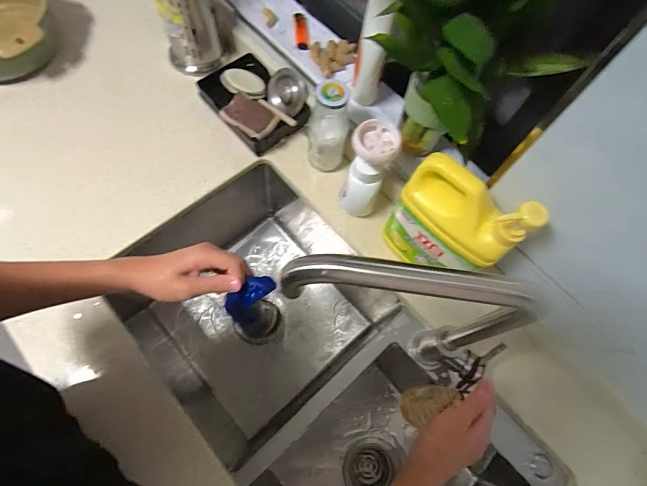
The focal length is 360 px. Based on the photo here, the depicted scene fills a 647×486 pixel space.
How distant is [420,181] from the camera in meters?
0.446

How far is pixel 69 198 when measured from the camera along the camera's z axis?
63.2 centimetres

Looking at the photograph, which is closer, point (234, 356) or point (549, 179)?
point (549, 179)

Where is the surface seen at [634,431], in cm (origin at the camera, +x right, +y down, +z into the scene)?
(42.6, 25.7, 49.3)

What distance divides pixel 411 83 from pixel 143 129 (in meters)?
0.509

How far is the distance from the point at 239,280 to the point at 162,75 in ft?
1.822

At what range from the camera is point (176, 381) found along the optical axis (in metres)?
0.707

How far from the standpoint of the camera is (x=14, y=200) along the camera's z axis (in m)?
0.623

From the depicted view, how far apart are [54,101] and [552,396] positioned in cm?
100.8

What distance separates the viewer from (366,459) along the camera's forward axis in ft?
2.343

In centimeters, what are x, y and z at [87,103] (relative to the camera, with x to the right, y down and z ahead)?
(-46.2, -27.2, 70.3)

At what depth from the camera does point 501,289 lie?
10.59 inches

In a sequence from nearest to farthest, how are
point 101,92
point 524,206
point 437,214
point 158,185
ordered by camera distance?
point 524,206 < point 437,214 < point 158,185 < point 101,92

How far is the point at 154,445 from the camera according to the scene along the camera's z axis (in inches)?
18.78

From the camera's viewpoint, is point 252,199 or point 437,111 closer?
point 437,111

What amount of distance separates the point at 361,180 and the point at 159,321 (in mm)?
498

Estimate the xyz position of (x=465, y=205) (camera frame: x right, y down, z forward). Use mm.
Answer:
(165, -43, 419)

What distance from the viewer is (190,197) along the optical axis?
0.627m

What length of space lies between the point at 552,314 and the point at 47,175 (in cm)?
86.8

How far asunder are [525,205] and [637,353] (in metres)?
0.292

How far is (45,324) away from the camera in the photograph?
525mm

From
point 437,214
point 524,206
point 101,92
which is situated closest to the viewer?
point 524,206

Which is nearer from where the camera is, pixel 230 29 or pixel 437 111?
pixel 437 111
